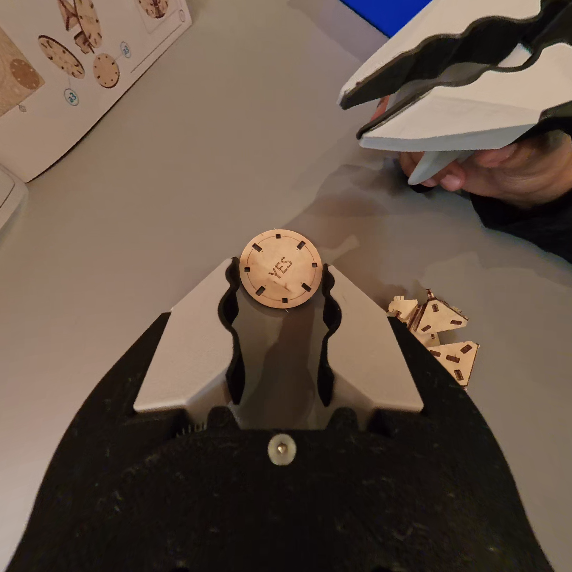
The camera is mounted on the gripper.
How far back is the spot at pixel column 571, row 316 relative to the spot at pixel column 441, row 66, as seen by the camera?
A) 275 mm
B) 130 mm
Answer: B)
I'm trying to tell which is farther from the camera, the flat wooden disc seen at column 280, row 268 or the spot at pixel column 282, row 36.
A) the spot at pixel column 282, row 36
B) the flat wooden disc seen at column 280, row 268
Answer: A)
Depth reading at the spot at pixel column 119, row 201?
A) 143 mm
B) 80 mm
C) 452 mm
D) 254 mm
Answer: A)
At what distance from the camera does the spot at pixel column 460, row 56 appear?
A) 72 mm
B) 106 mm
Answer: B)
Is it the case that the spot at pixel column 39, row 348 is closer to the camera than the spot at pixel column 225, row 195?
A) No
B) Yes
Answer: B)
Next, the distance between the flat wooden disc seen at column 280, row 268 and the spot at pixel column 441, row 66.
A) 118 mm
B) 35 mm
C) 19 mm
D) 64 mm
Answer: A)
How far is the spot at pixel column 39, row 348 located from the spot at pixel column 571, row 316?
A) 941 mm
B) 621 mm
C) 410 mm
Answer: C)
